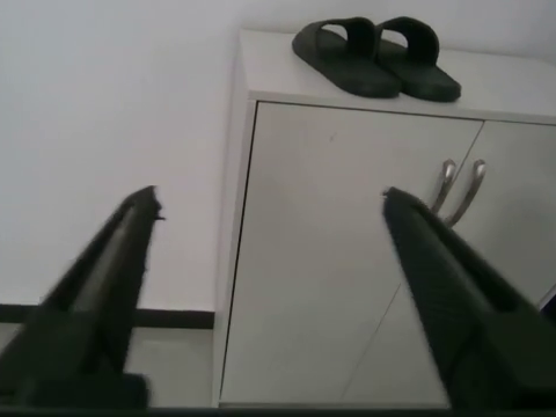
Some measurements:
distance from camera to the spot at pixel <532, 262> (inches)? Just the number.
21.2
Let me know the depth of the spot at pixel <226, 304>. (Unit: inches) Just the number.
19.8
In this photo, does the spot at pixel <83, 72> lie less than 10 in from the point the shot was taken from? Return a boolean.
false
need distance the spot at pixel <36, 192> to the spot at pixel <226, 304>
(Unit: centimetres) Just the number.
43.4
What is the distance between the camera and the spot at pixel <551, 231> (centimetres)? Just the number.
50.9
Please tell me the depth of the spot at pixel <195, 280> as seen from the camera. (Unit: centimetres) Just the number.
83.1
